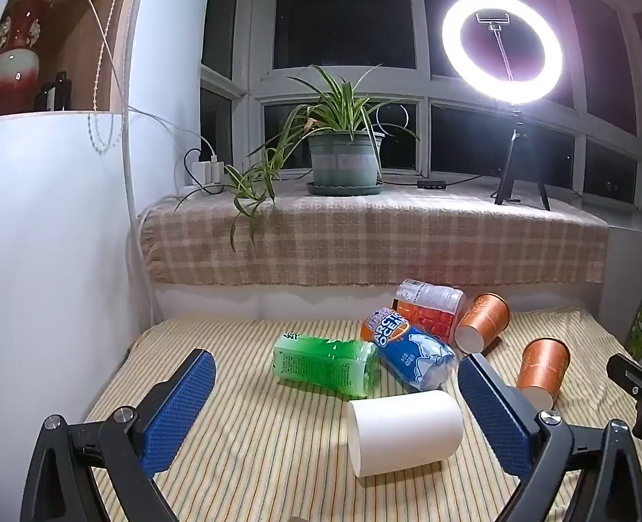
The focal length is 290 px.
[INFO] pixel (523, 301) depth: 46.0 centimeters
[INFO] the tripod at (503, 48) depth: 39.0 centimeters
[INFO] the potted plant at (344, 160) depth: 50.1 centimeters
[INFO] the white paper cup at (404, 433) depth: 19.9 centimeters
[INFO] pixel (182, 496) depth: 18.5 centimeters
